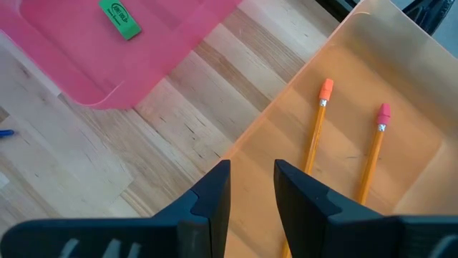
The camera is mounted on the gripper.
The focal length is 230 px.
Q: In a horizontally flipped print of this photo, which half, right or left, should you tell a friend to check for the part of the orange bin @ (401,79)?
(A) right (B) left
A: B
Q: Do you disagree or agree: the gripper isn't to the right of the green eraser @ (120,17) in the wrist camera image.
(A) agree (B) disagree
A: B
